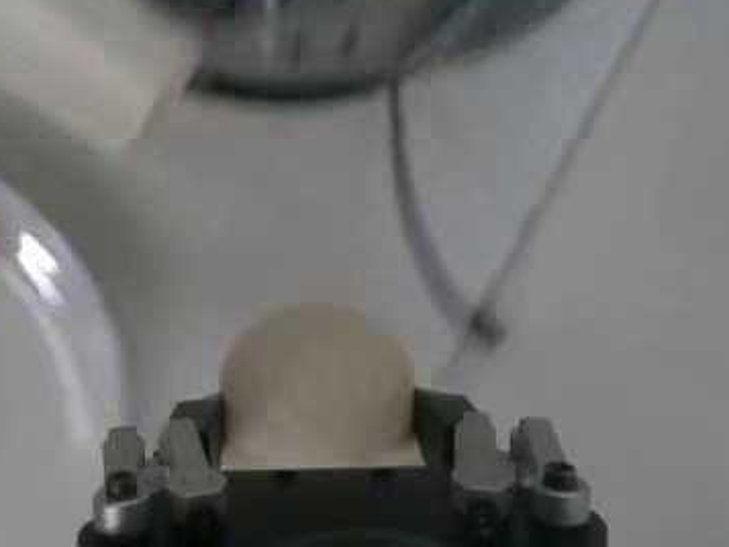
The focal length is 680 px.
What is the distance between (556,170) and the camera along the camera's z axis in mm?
570

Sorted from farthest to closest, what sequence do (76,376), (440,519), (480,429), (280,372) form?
(76,376)
(280,372)
(480,429)
(440,519)

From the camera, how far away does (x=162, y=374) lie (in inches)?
17.60

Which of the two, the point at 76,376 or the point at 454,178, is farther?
the point at 454,178

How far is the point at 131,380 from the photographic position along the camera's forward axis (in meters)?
0.438

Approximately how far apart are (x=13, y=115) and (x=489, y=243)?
0.360 meters

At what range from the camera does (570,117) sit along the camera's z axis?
1.881 feet

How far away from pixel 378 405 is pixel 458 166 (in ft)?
1.088

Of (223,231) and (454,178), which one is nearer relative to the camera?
(223,231)

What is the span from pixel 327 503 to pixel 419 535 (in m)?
0.023

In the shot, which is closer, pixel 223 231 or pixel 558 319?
pixel 223 231

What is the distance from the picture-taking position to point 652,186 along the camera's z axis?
592 millimetres

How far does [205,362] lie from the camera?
46.0 centimetres

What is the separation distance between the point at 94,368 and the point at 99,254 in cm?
7.3

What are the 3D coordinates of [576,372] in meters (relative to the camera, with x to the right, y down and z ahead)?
(0.174, 0.081, 0.577)

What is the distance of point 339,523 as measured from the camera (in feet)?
0.489

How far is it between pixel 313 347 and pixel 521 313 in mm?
351

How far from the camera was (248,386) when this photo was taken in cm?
23.6

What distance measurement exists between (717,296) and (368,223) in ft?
1.062

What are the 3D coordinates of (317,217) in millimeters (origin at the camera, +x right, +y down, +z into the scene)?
(-35, -40, 484)

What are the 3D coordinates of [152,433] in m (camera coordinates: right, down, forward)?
(-0.144, 0.108, 0.448)

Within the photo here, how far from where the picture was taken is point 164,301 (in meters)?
0.440

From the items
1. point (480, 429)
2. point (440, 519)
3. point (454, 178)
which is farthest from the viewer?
point (454, 178)
